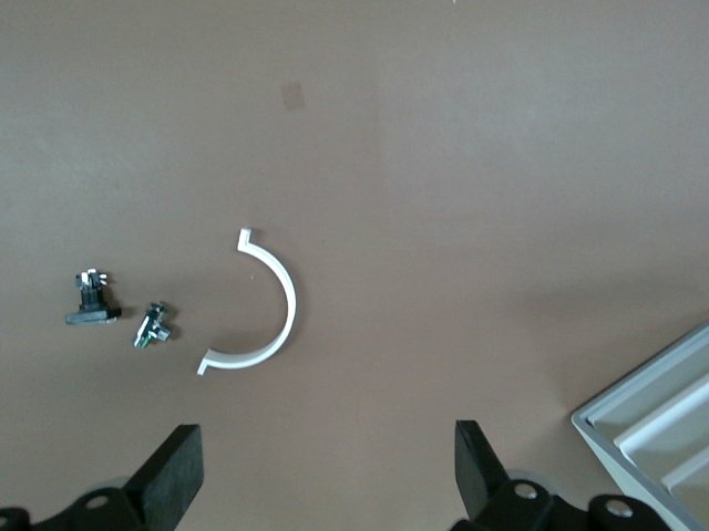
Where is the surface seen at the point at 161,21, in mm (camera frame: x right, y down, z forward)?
(-221, -280, 478)

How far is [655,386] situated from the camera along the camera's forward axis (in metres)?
0.57

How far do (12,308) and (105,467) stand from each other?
0.24m

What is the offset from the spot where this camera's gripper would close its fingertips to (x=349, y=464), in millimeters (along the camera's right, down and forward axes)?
(-2, 210, 436)

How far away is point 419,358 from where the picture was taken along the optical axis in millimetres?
573

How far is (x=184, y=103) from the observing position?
1.629 feet

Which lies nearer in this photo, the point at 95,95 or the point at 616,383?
the point at 95,95

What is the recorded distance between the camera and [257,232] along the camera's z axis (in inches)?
20.86

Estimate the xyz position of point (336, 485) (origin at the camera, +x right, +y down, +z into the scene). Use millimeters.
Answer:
(-31, 305, 605)

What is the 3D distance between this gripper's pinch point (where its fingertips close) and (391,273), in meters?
0.39

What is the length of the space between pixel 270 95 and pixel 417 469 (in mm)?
533

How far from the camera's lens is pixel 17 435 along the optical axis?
0.57 m

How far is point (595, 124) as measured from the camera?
52.4 centimetres

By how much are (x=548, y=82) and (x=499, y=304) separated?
280mm

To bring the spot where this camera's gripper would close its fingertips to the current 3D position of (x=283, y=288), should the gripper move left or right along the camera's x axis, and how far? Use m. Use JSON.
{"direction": "left", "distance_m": 0.085}

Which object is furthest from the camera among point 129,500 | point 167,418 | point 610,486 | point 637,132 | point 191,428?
point 610,486

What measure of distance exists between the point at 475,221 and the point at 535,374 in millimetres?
230

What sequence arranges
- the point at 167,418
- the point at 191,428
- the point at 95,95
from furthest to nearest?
the point at 167,418, the point at 95,95, the point at 191,428

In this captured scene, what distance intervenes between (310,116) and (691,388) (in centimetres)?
55.8

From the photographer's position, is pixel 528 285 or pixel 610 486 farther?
pixel 610 486

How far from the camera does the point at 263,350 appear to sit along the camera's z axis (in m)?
0.55

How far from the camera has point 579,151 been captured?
529 millimetres

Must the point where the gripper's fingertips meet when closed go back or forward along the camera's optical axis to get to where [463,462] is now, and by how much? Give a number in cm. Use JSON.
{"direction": "back", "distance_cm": 2.6}

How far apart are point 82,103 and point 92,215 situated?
12.9 centimetres

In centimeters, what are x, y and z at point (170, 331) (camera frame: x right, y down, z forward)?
(-23.8, 7.7, 54.1)

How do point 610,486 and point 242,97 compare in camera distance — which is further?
point 610,486

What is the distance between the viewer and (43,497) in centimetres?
58.5
